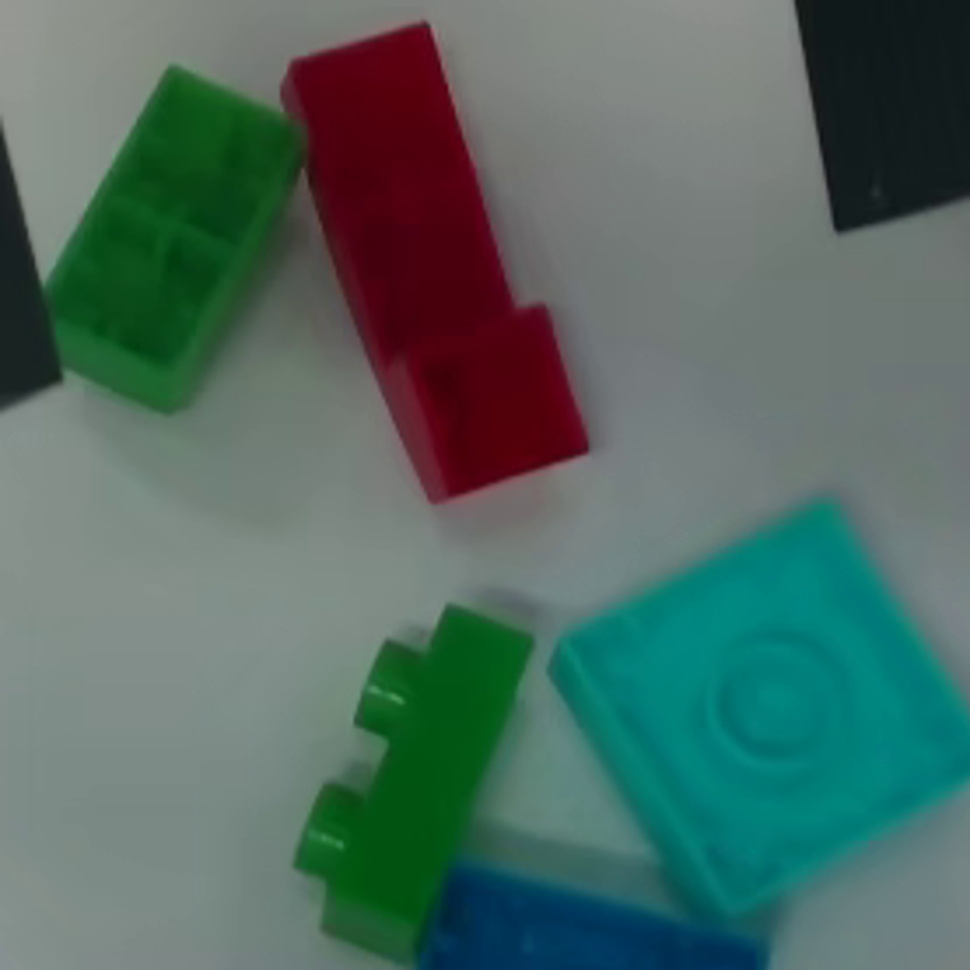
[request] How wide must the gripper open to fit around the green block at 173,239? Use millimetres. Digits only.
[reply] 18
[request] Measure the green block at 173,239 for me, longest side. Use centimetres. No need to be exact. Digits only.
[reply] 3
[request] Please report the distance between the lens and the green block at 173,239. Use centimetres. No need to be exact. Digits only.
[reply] 22
